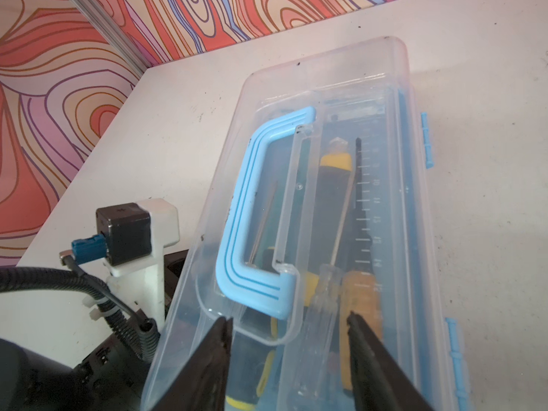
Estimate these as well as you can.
Operator: Is the blue handle positioned less than 10 cm from the arm's fingertips? Return a boolean.
Robot: True
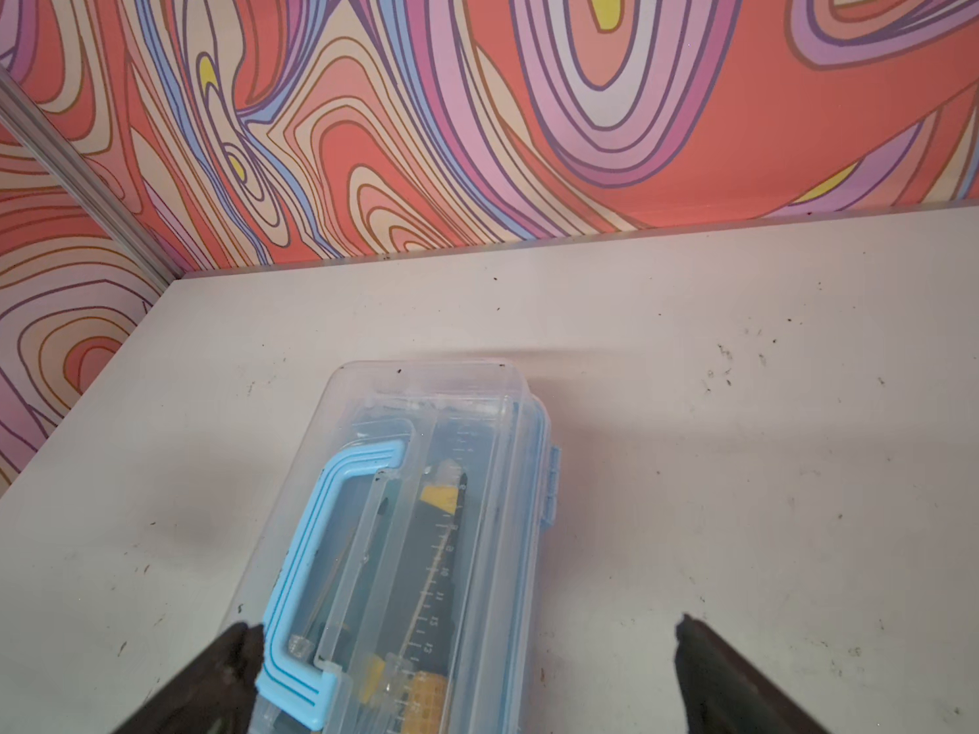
Operator: Is the blue handle positioned less than 30 cm from the arm's fingertips? Return a boolean.
Robot: True
